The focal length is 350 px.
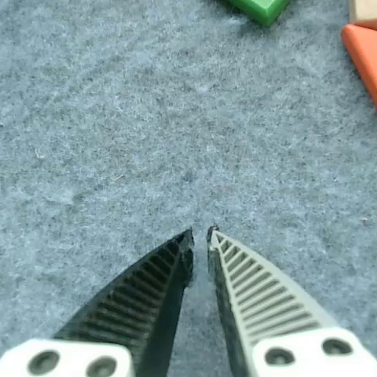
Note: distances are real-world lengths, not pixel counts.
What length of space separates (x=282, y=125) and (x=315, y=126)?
1.1 centimetres

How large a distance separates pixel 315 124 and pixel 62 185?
0.101 m

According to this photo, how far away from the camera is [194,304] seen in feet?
0.426

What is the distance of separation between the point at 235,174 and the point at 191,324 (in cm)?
5.8

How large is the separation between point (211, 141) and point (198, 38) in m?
0.040

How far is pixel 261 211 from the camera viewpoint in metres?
0.127

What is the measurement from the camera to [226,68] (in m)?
0.133

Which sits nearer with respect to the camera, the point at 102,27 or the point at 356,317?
the point at 356,317

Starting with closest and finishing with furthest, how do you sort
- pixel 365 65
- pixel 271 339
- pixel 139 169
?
1. pixel 271 339
2. pixel 365 65
3. pixel 139 169

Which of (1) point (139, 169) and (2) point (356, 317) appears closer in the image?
(2) point (356, 317)

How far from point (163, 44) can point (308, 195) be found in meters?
0.080

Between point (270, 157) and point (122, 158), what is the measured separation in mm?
57

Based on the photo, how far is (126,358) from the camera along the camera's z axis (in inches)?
2.83

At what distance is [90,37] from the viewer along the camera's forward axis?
0.147 m

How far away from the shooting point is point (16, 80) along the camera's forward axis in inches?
6.10

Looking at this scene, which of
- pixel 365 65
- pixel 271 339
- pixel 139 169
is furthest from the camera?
pixel 139 169

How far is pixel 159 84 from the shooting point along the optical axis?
0.455 feet

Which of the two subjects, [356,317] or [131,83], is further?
[131,83]

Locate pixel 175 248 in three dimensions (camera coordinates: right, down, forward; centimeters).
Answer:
(-0.4, 2.0, 11.8)

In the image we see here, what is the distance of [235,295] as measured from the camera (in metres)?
0.093

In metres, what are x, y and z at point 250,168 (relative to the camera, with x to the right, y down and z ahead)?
(0.023, -0.007, 0.129)

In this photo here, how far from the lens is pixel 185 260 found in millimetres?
117

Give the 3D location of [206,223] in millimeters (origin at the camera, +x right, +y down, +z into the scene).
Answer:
(7, 13, 131)
